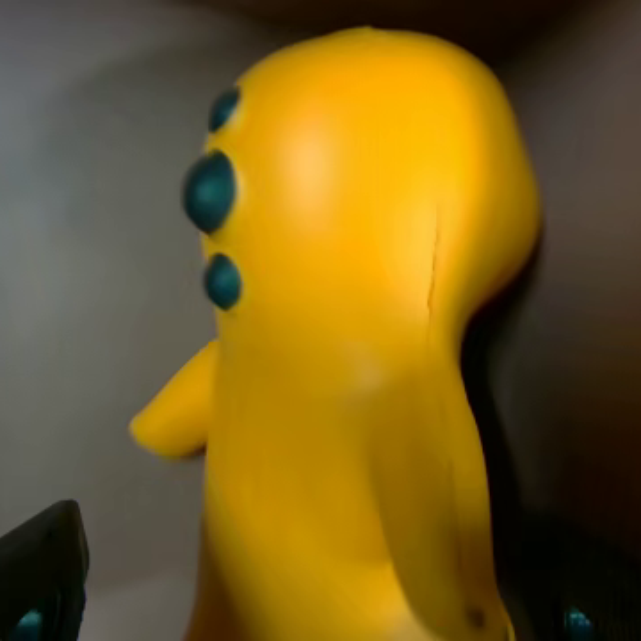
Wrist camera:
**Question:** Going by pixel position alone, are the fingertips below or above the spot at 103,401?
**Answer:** below

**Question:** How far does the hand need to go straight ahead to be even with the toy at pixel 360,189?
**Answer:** 1.1 cm

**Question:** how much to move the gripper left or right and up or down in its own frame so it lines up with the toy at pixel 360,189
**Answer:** right 0.6 cm and up 5.4 cm

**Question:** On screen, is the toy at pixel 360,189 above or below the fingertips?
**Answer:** above

